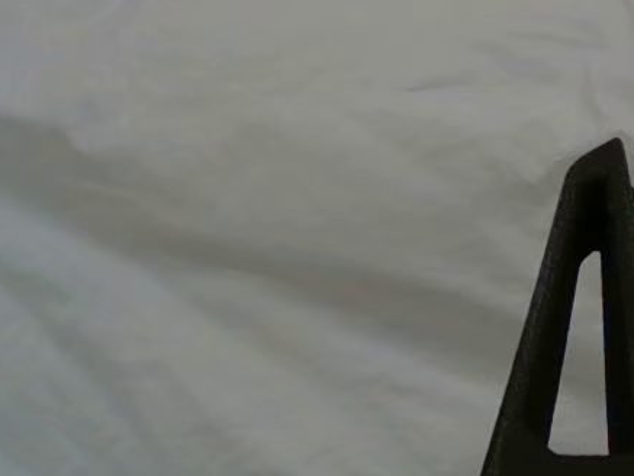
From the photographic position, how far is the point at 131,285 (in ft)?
1.74

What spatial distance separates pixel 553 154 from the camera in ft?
1.42

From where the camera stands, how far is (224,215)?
1.639 ft

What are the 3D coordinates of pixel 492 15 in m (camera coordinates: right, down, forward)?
(0.092, -0.116, 0.484)

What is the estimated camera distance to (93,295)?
53.8cm

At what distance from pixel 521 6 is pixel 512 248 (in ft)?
0.44

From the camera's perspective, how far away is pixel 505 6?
1.588 feet

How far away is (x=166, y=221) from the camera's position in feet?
1.69

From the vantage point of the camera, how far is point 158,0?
1.804ft

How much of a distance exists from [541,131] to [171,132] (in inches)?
7.38

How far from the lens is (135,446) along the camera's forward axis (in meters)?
0.51

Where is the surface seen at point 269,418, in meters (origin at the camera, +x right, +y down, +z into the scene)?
(-0.020, 0.089, 0.492)

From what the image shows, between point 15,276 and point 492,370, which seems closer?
point 492,370

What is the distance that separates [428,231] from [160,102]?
15.6 centimetres

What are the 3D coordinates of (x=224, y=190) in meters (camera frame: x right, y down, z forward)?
(-0.042, -0.024, 0.497)

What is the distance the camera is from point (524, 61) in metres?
0.46

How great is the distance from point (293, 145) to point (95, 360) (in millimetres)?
157

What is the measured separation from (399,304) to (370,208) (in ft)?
0.16

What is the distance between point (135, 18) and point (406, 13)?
148mm
